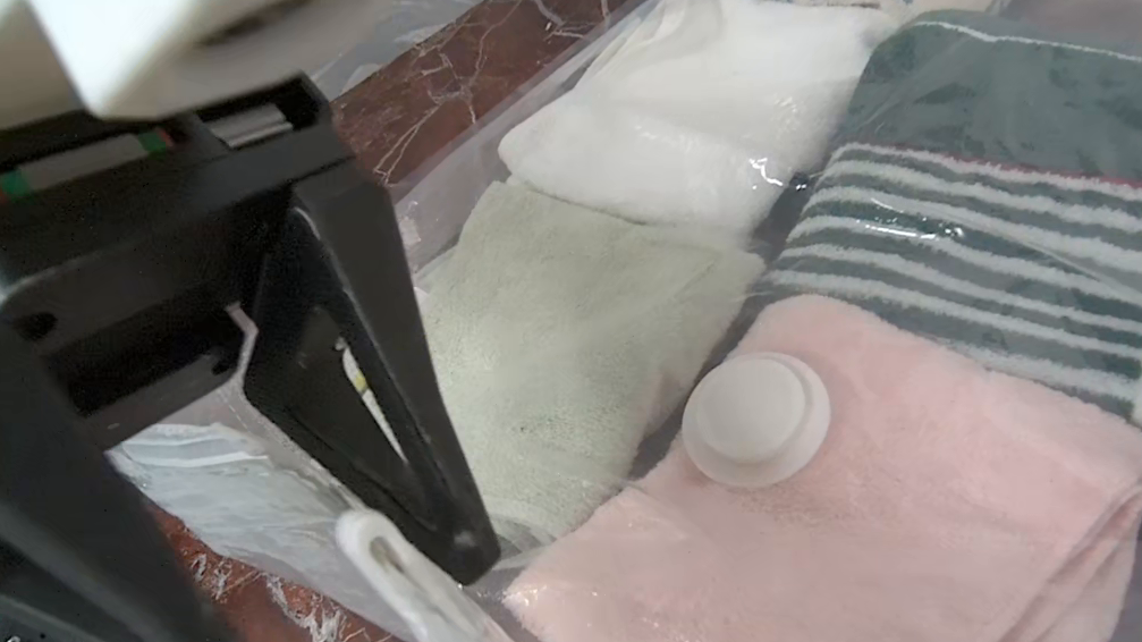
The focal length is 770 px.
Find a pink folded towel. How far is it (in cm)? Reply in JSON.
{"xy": [860, 588], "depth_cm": 23.1}
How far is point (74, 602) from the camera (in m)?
0.135
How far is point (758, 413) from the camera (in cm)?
27.4
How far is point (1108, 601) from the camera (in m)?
0.227
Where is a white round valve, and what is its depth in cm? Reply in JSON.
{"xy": [755, 420], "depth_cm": 27.3}
